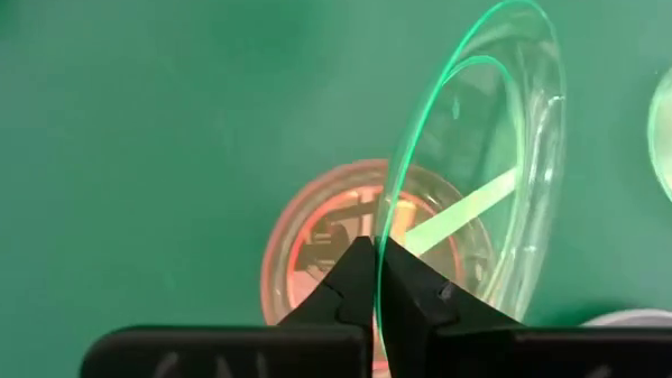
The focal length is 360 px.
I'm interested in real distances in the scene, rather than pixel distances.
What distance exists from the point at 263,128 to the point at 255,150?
0.016 metres

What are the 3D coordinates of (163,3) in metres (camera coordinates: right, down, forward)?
(-0.111, -0.118, 0.231)

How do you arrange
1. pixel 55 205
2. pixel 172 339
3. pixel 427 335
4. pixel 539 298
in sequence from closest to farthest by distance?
pixel 172 339 → pixel 427 335 → pixel 55 205 → pixel 539 298

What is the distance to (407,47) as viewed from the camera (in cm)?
26.1

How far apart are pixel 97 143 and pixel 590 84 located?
0.357 metres

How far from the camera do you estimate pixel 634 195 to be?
287 mm

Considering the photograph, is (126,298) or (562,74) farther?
(562,74)

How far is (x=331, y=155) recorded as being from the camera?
246 millimetres

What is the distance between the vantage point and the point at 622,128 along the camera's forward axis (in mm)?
289

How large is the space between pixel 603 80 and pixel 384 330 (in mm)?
308

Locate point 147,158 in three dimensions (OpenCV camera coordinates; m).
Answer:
(-0.116, -0.019, 0.225)

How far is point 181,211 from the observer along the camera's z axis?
0.226 meters

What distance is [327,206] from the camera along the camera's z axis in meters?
0.242

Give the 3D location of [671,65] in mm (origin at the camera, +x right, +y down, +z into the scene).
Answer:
(279, -103, 300)

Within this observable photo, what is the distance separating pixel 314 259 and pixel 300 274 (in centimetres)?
1.3

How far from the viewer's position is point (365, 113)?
0.252 metres

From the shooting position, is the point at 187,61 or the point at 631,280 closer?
the point at 187,61

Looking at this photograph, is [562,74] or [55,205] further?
[562,74]

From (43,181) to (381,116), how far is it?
8.39 inches

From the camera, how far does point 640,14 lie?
0.298 meters

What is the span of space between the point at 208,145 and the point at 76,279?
4.30 inches

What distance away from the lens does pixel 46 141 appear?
0.702 feet

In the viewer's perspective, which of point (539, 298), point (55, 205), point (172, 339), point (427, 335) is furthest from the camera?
point (539, 298)
